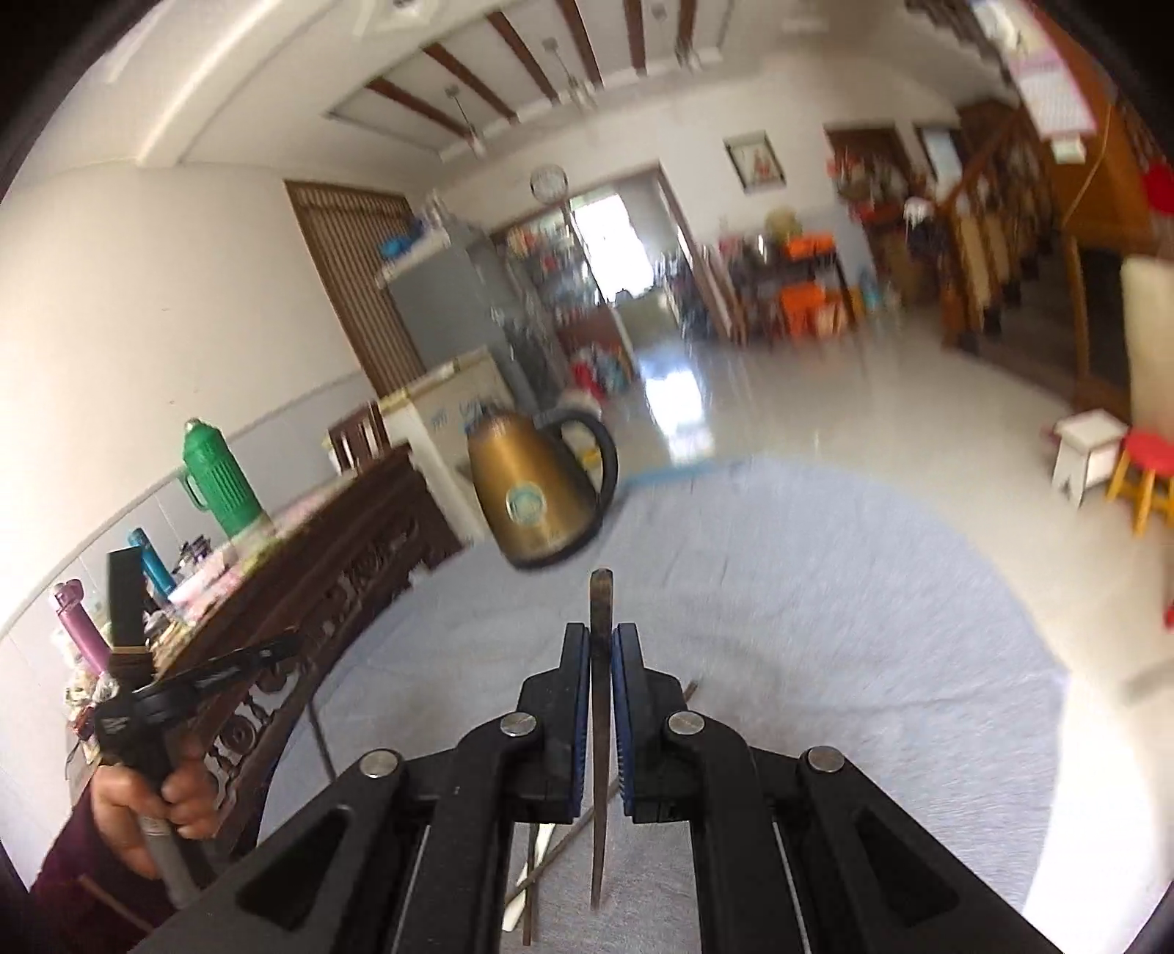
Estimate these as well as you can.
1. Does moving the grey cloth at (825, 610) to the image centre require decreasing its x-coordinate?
Yes.
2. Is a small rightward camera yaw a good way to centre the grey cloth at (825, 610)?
Yes.
